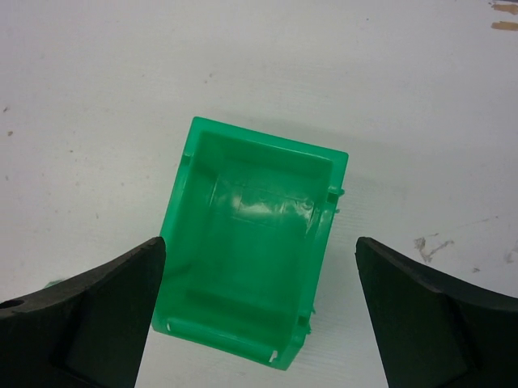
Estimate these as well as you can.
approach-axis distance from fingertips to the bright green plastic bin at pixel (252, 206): 110 mm
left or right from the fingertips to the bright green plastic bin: left
